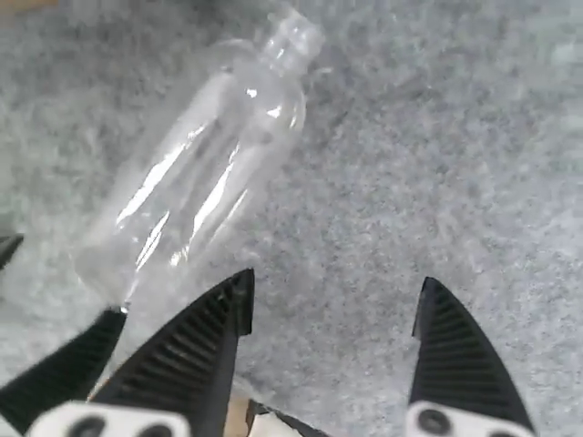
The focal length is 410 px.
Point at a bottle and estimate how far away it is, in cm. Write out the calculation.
Pixel: (228, 127)
Endpoints: (97, 292), (309, 22)
Size in pixels = sqrt((309 - 97)^2 + (292 - 22)^2) = 343 px
True size: about 14.5 cm
Depth = focal length * true size / size in pixels = 410 * 14.5 / 343 = 17.3 cm
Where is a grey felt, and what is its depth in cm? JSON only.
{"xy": [435, 166], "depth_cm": 16.1}
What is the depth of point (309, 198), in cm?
16.7
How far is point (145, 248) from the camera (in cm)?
17.7
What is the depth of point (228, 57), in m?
0.149
